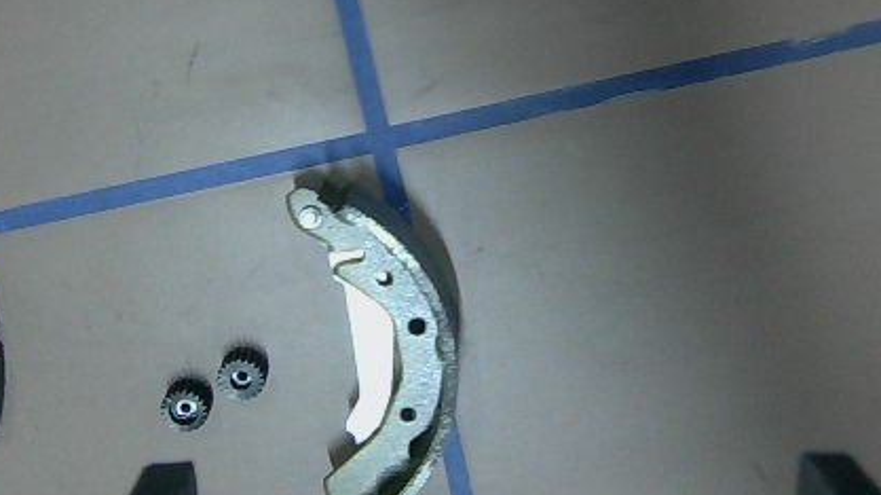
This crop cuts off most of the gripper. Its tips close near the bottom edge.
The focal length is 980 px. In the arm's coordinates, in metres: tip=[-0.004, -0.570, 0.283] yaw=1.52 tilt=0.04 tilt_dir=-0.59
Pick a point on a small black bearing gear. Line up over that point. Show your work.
Small black bearing gear: pixel (186, 402)
Going straight down, the gripper lands at: (461, 157)
Gap right in the picture ~ -0.132 m
Gap up in the picture ~ -0.118 m
Picture right, in the arm's axes = (cos(yaw), sin(yaw)) = (cos(1.52), sin(1.52)) = (0.051, 0.999)
Picture up, in the arm's axes = (-sin(yaw), cos(yaw)) = (-0.999, 0.051)
Move = gap right * picture right + gap up * picture up = -0.132 * (0.051, 0.999) + (-0.118) * (-0.999, 0.051) = (0.111, -0.138) m
Target = tip + move = (-0.004, -0.570) + (0.111, -0.138) = (0.107, -0.708) m
Length of the move = sqrt(0.111**2 + (-0.138)**2) = 0.177 m
Lined up before the move (within 0.02 m)? 0.177 >= 0.02, so no
